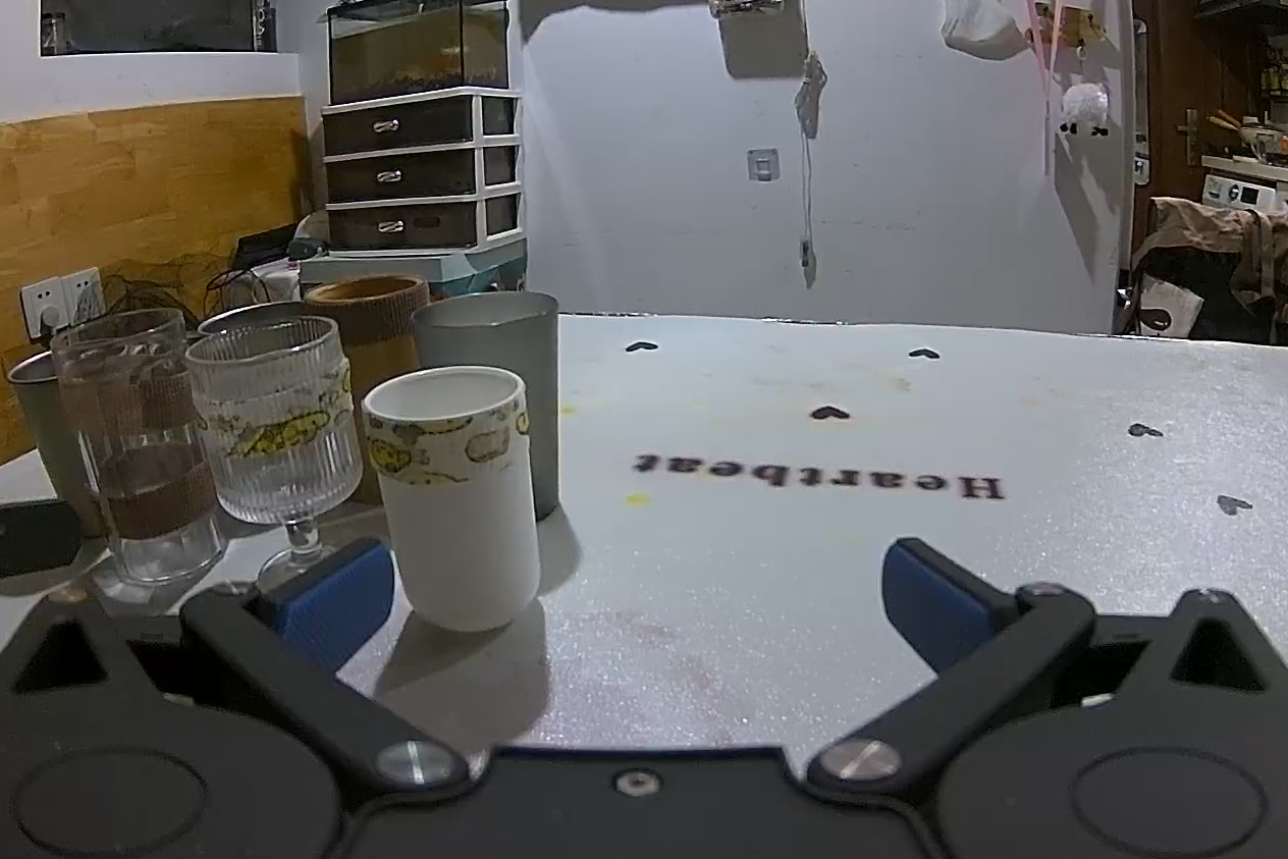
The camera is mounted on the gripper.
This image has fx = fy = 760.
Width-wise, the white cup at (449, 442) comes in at 6 centimetres.
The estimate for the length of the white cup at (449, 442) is 11 centimetres.
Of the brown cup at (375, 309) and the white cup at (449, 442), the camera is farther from the brown cup.
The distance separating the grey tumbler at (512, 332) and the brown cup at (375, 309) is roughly 9 centimetres.
